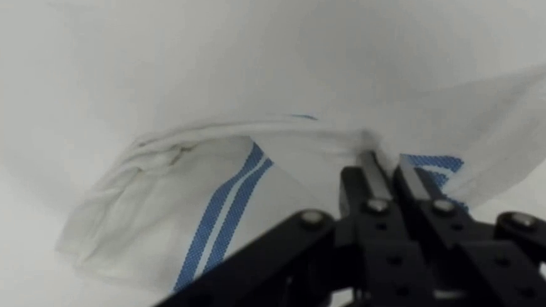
the depth at the cloth at x=144, y=221, in cm?

32.1 cm.

Guess how far the point at x=80, y=121 is from the lens. Use cm.

30.3 cm.

Could you work out the distance between the cloth at x=144, y=221 and the point at x=128, y=19, in cm?

13.4 cm.

Which one is more in the foreground, the point at x=292, y=233 or the point at x=302, y=77?

The point at x=292, y=233.

How much extra depth does the point at x=103, y=68 have over the point at x=379, y=228, in cm?

17.7 cm.

Looking at this photo, what's the depth of the point at x=128, y=19, in cm?

28.7 cm.

Say the depth of the point at x=167, y=114. Use cm.

30.4 cm.

